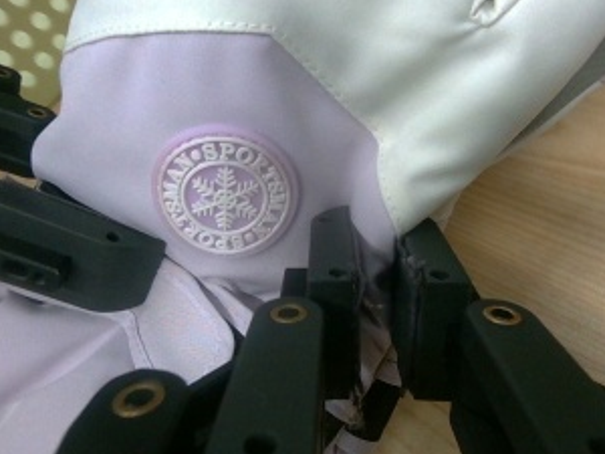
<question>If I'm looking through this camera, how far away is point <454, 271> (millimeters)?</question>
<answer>Point <454, 271> sits about 79 mm away.</answer>
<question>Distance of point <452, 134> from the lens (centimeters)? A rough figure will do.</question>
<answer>The camera is 9 cm from point <452, 134>.</answer>
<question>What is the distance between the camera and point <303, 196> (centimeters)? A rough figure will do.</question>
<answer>The camera is 10 cm from point <303, 196>.</answer>
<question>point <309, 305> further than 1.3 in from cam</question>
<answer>Yep.</answer>
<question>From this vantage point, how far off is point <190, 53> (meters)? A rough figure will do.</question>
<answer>Depth: 0.08 m.</answer>
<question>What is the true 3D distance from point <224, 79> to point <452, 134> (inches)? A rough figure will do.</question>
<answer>roughly 2 in</answer>
